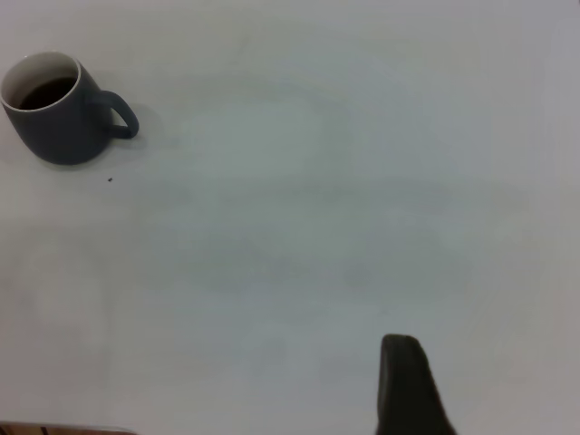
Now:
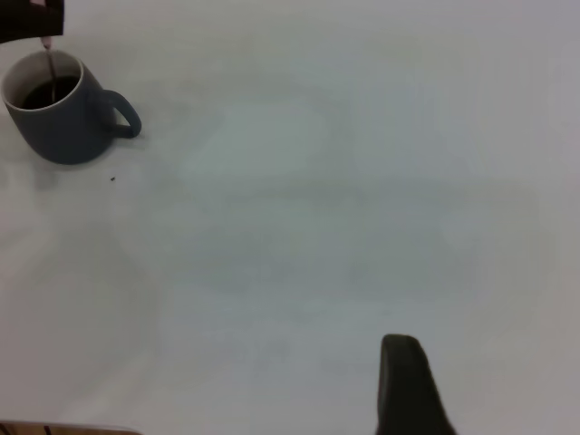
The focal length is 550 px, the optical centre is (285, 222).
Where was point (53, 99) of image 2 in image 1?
[51, 100]
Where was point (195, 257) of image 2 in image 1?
[192, 258]
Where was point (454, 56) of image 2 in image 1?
[451, 57]
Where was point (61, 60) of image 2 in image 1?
[59, 61]
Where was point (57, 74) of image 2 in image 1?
[56, 76]
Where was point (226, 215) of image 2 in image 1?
[223, 215]
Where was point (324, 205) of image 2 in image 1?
[322, 205]
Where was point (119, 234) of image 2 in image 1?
[116, 234]
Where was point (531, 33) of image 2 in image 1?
[528, 34]
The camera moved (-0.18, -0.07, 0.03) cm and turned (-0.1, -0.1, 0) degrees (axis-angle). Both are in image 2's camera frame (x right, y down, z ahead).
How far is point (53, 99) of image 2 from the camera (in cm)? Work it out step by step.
In image 1: (51, 100)
Lens distortion: small
Without the rotation = (51, 100) rotated by (0.1, 0.1, 0) degrees = (52, 99)
Disparity in x = 52 - 53 = -1 px, too small to triangulate
Estimated depth ≈ 56.2 cm
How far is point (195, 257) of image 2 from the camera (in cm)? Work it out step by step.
In image 1: (192, 258)
Lens distortion: small
Without the rotation = (192, 258) rotated by (0.1, 0.1, 0) degrees = (193, 257)
Disparity in x = 193 - 195 = -2 px, too small to triangulate
Estimated depth ≈ 53.3 cm
